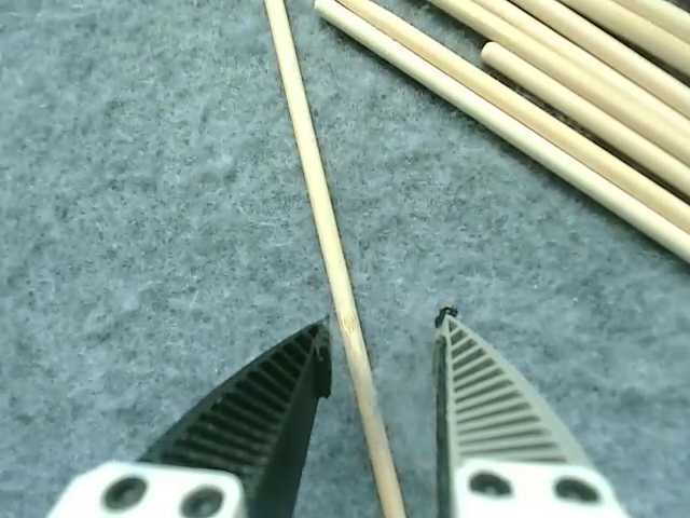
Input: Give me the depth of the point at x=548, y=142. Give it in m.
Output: 0.129
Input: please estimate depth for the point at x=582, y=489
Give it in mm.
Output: 73
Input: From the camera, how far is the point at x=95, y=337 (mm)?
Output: 148
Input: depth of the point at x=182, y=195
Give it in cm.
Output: 14.8
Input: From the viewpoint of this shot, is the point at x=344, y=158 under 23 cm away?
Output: Yes.
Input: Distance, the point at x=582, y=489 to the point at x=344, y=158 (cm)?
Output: 10.0
